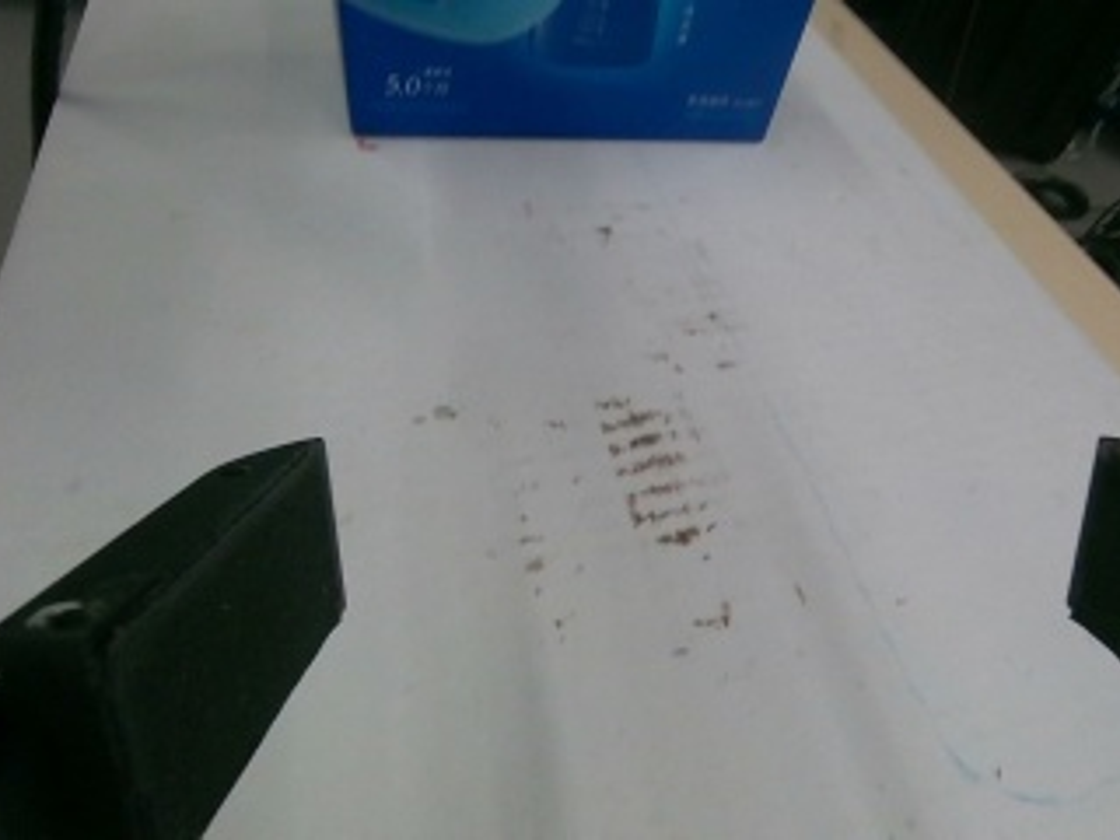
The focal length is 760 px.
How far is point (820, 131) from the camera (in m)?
0.505
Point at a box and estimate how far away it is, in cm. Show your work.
Location: (463, 68)
Opposite edges: (348, 70), (785, 70)
Apparent size = 785 - 348 = 437 px
Physical size: about 24.0 cm
Depth = focal length * physical size / apparent size = 760 * 24.0 / 437 = 41.7 cm
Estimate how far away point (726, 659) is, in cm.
25.3
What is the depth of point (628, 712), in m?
0.236
